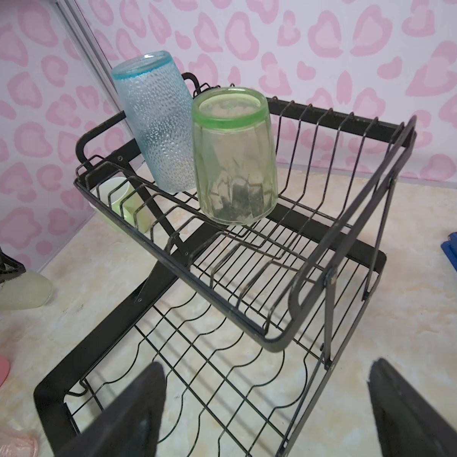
### To reach the translucent blue dimpled tumbler located at (156, 99), does the translucent green faceted tumbler located at (234, 157) need to go left or right, judging by the image?
left

### Is the translucent green faceted tumbler located at (234, 157) too wide for the fingers, given they open to 3.9 cm? Return a boolean.
true

